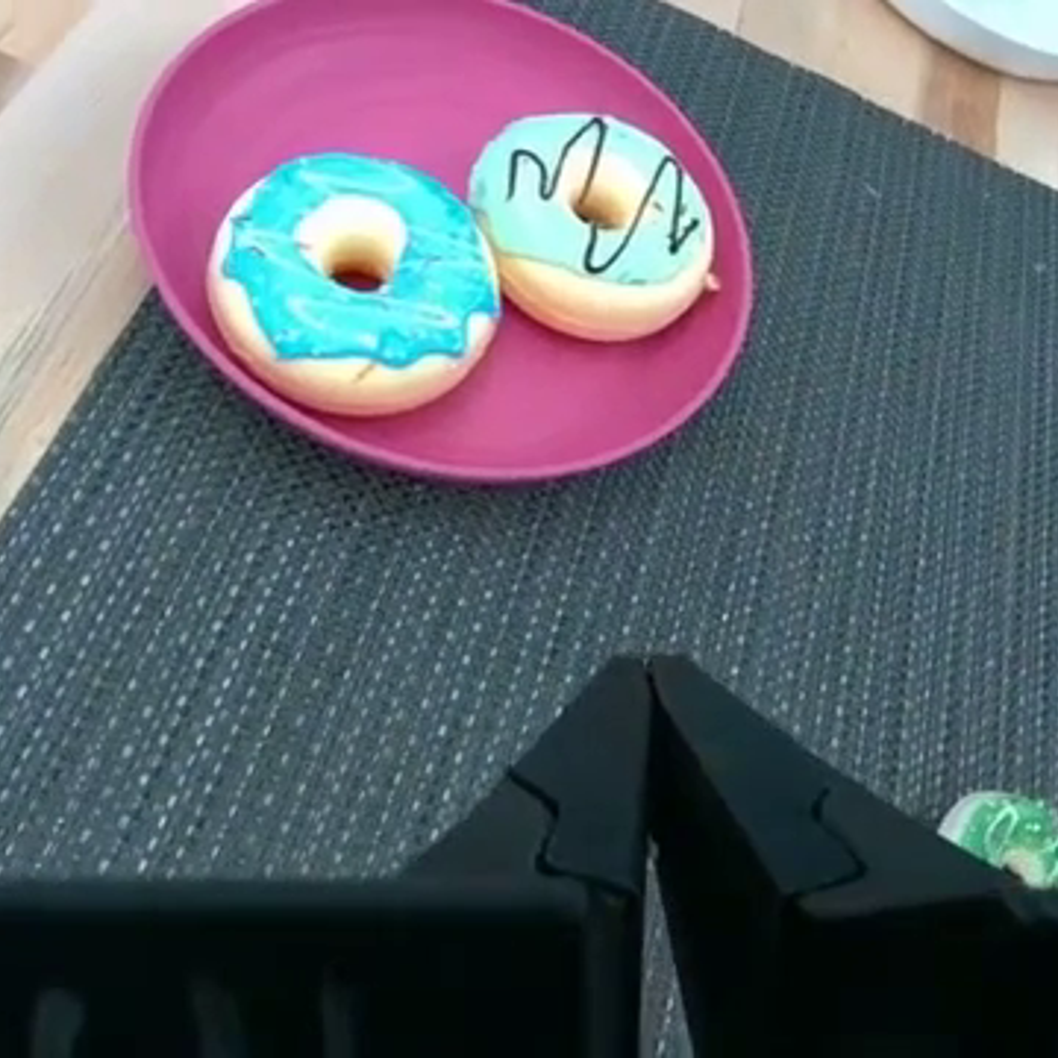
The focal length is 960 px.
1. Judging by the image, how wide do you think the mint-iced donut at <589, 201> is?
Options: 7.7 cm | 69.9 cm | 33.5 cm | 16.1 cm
7.7 cm
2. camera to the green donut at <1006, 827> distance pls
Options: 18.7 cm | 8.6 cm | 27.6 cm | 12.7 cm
27.6 cm
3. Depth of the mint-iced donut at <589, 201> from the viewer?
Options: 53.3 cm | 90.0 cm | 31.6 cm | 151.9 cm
31.6 cm
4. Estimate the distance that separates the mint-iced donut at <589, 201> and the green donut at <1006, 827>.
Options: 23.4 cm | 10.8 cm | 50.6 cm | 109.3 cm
23.4 cm
